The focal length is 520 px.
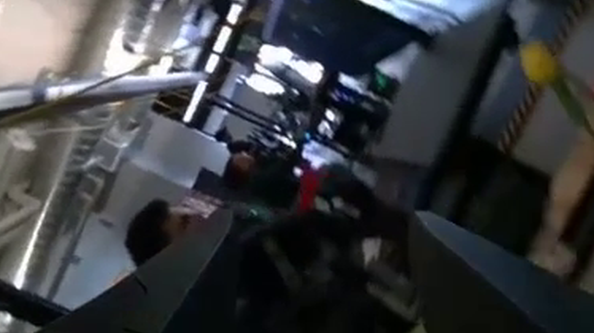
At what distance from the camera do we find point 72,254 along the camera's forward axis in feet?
18.236

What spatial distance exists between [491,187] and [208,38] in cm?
491.4

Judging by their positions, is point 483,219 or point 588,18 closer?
point 483,219

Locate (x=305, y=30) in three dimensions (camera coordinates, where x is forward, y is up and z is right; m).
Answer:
(1.446, 0.383, 0.024)

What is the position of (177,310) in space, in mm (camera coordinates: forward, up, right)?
(64, -18, -15)

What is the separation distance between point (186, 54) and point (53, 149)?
1.853 metres

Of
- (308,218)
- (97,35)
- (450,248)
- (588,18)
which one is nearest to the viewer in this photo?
(450,248)

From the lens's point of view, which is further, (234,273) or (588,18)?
(588,18)

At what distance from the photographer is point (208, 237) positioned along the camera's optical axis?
0.305ft

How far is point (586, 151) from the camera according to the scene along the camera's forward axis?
0.954 meters

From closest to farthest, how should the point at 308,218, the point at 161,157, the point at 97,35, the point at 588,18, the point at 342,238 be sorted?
the point at 308,218, the point at 342,238, the point at 588,18, the point at 97,35, the point at 161,157

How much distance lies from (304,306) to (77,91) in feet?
9.461

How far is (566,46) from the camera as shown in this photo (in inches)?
107.82

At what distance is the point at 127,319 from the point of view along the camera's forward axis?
0.062m

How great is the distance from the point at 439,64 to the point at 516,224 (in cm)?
59.7

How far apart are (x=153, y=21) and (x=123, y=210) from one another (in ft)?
6.861

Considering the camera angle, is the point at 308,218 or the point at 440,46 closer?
the point at 308,218

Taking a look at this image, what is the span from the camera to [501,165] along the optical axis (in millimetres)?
1258

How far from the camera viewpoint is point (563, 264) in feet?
2.878

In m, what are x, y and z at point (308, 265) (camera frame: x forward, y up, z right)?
(0.384, -0.072, 0.008)

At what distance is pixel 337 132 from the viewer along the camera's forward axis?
4.408 m

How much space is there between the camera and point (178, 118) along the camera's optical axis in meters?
5.839

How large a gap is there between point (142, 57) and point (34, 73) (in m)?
1.284
